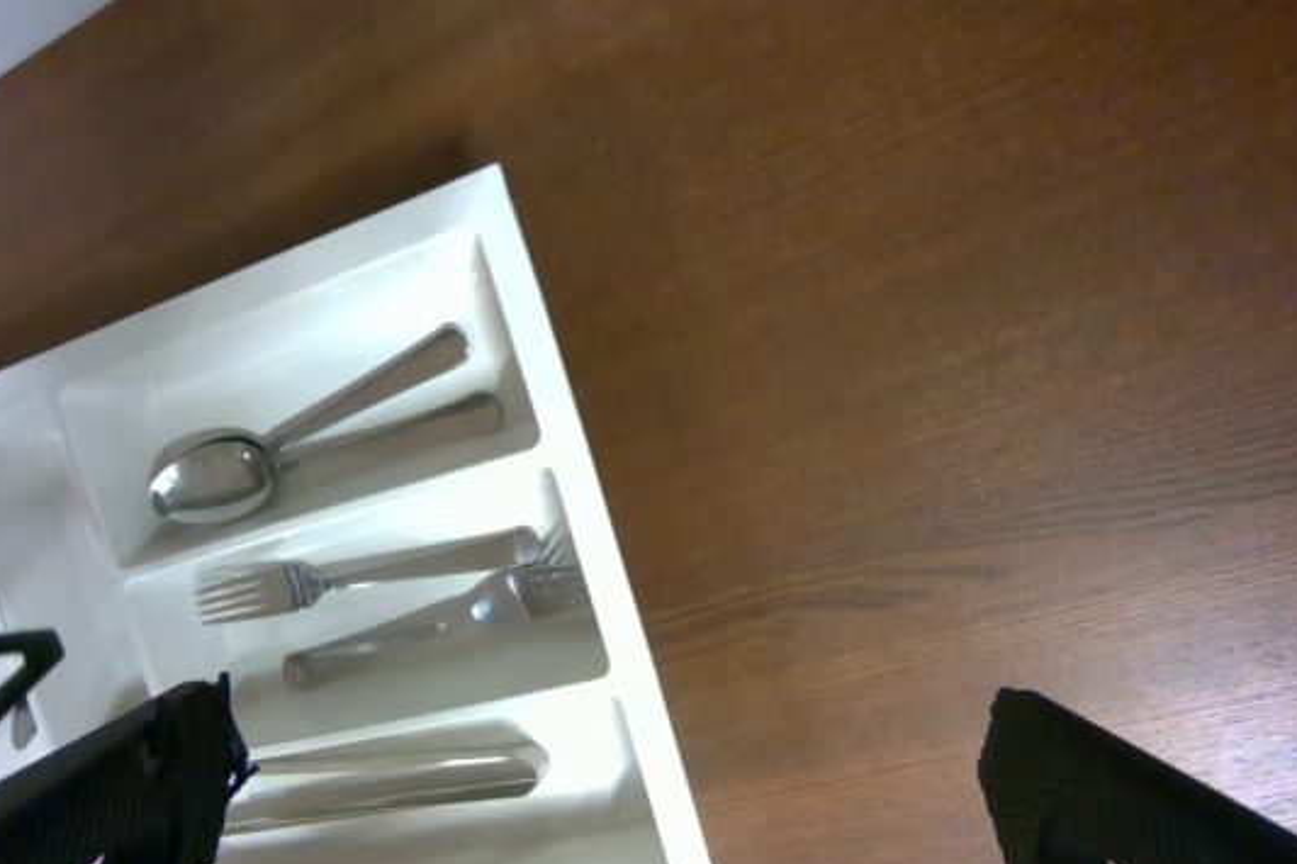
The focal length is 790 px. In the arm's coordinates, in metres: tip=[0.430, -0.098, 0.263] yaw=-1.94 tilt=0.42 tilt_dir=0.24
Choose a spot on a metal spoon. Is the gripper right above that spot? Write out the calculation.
Metal spoon: at (217, 466)
Going straight down, the gripper lands at: (756, 464)
Error right in the image ≈ -0.272 m
Error up in the image ≈ -0.010 m
Image right, in the arm's axes = (cos(yaw), sin(yaw)) = (cos(-1.94), sin(-1.94)) = (-0.361, -0.933)
Image up, in the arm's axes = (-sin(yaw), cos(yaw)) = (0.933, -0.361)
Move = error right × image right + error up × image up = -0.272 × (-0.361, -0.933) + (-0.010) × (0.933, -0.361) = (0.089, 0.257) m
Goal = tip + move = (0.430, -0.098) + (0.089, 0.257) = (0.519, 0.159) m
Distance to move = √(0.089² + 0.257²) = 0.272 m
Lined up (within 0.02 m)? 0.272 ≥ 0.02, so no
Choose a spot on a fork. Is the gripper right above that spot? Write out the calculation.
Fork: at (273, 587)
Going straight down, the gripper lands at: (756, 464)
Error right in the image ≈ -0.250 m
Error up in the image ≈ -0.075 m
Image right, in the arm's axes = (cos(yaw), sin(yaw)) = (cos(-1.94), sin(-1.94)) = (-0.361, -0.933)
Image up, in the arm's axes = (-sin(yaw), cos(yaw)) = (0.933, -0.361)
Move = error right × image right + error up × image up = -0.250 × (-0.361, -0.933) + (-0.075) × (0.933, -0.361) = (0.020, 0.260) m
Goal = tip + move = (0.430, -0.098) + (0.020, 0.260) = (0.450, 0.162) m
Distance to move = √(0.020² + 0.260²) = 0.261 m
Lined up (within 0.02 m)? 0.261 ≥ 0.02, so no
